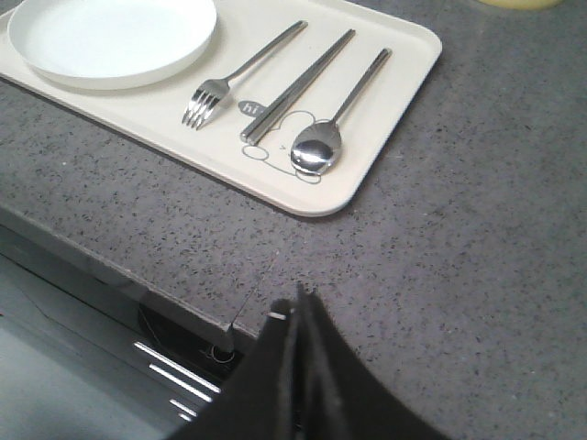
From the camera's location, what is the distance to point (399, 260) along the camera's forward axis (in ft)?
0.989

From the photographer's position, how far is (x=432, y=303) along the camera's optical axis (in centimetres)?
28.4

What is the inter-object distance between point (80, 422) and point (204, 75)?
831 millimetres

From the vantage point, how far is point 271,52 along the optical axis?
1.422ft

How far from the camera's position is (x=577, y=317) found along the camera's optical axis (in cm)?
28.3

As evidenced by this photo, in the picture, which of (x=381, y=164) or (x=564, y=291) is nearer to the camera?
(x=564, y=291)

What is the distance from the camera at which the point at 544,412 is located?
9.73 inches

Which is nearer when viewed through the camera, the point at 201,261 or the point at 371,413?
the point at 371,413

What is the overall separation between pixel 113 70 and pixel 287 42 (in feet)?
0.539

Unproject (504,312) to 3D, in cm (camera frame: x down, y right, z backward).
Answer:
(6.4, 13.3, -28.3)

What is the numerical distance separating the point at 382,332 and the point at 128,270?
0.161 meters

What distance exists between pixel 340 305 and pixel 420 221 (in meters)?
0.090

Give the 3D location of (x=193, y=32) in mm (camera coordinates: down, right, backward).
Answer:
(-171, -93, -438)

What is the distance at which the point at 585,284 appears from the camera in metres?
0.297

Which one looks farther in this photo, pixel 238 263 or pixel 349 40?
pixel 349 40

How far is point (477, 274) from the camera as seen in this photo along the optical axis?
0.979ft

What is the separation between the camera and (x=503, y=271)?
30.0cm

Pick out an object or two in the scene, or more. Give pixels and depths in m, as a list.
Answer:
- grey rabbit drawing (276,137): 0.365 m
- cream tray (385,137): 0.353 m
- spoon (339,114): 0.373 m
- fork (213,89): 0.371 m
